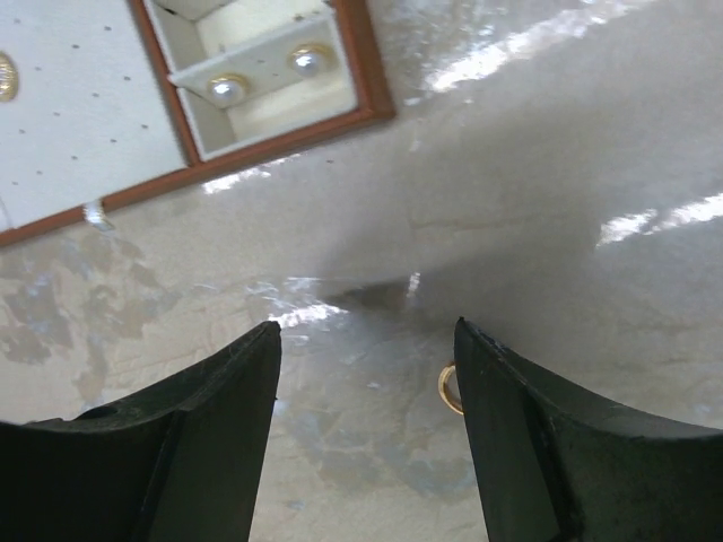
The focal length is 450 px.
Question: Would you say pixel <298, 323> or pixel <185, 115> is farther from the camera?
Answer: pixel <298, 323>

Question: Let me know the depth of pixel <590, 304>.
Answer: 5.3 in

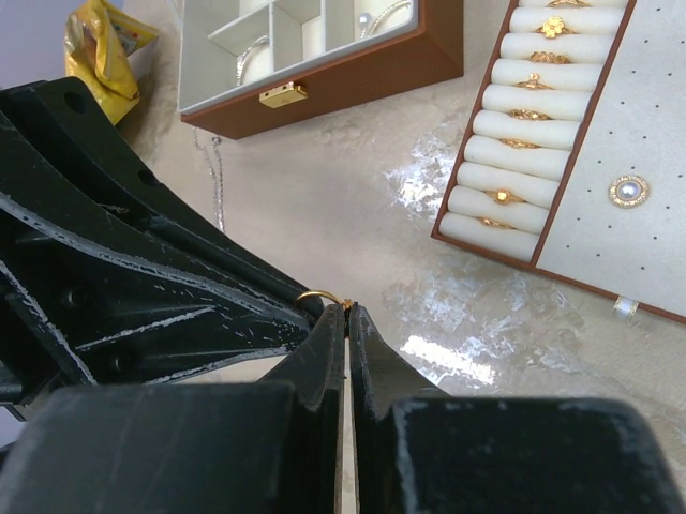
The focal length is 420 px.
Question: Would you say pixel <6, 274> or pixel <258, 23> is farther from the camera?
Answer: pixel <258, 23>

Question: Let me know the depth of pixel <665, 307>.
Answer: 7.2 in

